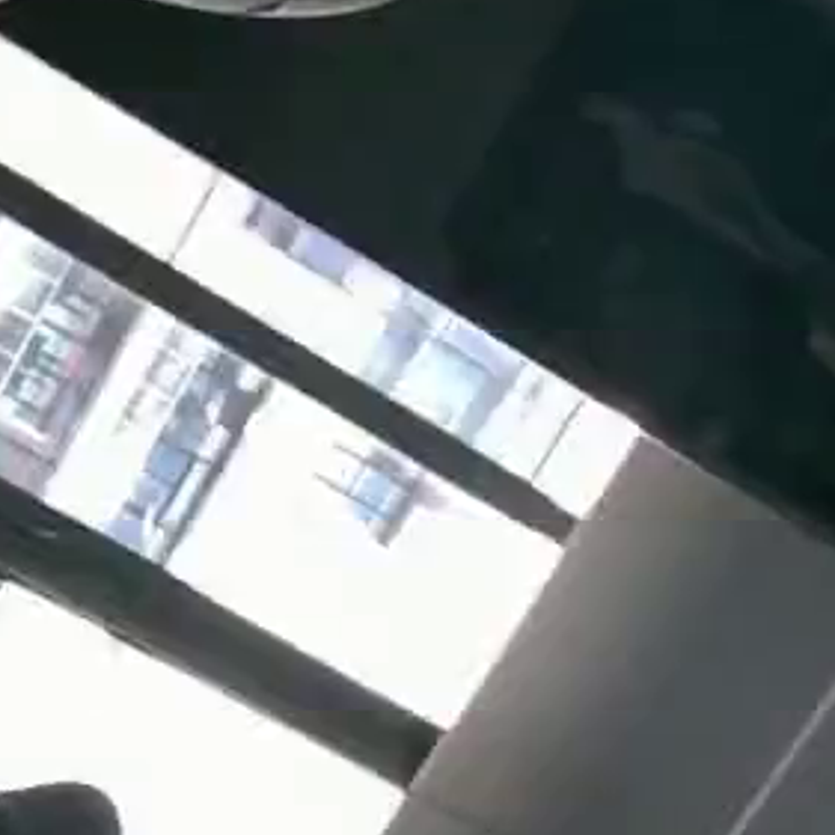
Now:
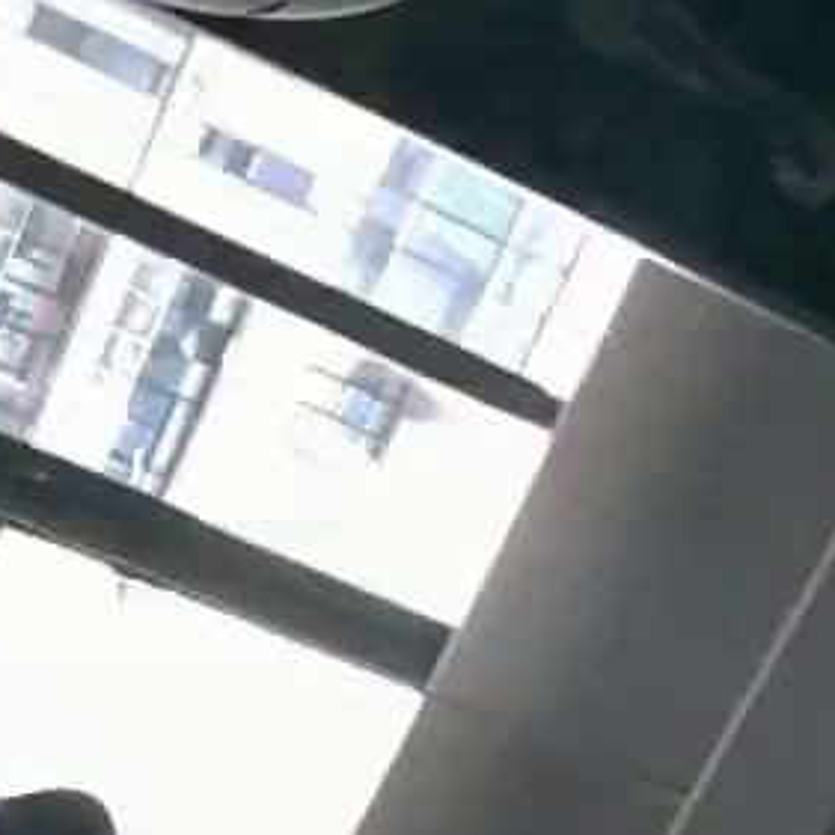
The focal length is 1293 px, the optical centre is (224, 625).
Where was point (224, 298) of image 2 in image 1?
[249, 372]
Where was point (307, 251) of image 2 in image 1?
[336, 335]
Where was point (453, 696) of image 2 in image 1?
[436, 798]
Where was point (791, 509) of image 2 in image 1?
[796, 650]
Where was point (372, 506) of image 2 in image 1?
[376, 592]
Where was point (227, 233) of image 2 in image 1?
[256, 312]
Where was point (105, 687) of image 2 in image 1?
[88, 747]
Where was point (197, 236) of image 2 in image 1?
[227, 311]
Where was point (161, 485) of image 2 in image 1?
[169, 545]
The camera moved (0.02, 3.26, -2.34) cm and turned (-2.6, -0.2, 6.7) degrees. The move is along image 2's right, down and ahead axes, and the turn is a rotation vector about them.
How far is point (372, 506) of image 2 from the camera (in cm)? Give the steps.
Same point in image 1: (376, 592)
Lens distortion: small
Corrected for the turn = (376, 592) rotated by (2.6, 0.2, -6.7) degrees = (373, 515)
Disparity in y = 515 - 506 = 9 px, too small to triangulate
Depth by eye ≈ 310.7 cm
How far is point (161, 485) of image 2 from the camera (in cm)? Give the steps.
Same point in image 1: (169, 545)
Lens distortion: small
Corrected for the turn = (169, 545) rotated by (2.6, 0.2, -6.7) degrees = (161, 493)
Disparity in y = 493 - 485 = 8 px, too small to triangulate
Depth by eye ≈ 308.9 cm
